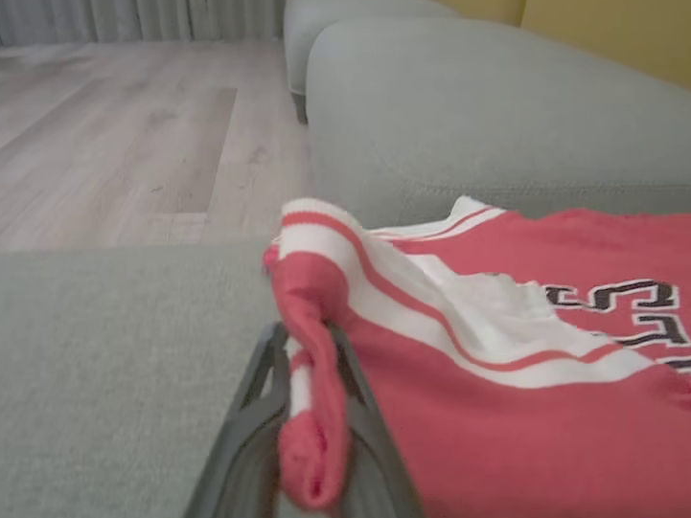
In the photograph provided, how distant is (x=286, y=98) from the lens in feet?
6.45

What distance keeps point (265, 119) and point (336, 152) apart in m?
1.11

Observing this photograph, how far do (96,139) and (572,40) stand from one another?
1398 mm

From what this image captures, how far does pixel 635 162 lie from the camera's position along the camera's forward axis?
50.7 cm

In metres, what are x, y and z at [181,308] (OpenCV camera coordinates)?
(-0.082, 0.025, 0.228)

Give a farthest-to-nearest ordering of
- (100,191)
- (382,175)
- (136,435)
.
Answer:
1. (100,191)
2. (382,175)
3. (136,435)

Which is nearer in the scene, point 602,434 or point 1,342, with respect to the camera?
point 602,434

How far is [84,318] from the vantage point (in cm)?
22.0

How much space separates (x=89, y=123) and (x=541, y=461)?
74.43 inches

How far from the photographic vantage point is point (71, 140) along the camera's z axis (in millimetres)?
1490

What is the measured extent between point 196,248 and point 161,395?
0.13 metres

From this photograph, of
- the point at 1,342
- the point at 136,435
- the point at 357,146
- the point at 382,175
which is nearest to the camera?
the point at 136,435

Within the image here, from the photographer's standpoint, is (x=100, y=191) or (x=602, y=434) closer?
(x=602, y=434)

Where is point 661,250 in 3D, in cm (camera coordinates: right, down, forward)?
(18.0, -0.4, 28.3)

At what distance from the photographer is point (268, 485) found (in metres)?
0.07

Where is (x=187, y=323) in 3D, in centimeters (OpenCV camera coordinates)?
(-7.6, 3.1, 21.7)

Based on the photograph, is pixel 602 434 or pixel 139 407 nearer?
pixel 602 434

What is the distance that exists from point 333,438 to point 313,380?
1.3cm

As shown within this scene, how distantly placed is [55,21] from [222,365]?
370.6 cm

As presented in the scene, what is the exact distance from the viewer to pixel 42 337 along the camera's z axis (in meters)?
0.21

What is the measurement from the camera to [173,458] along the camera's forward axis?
151 millimetres

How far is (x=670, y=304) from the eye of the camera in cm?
22.9

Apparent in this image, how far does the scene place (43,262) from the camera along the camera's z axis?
27.5cm
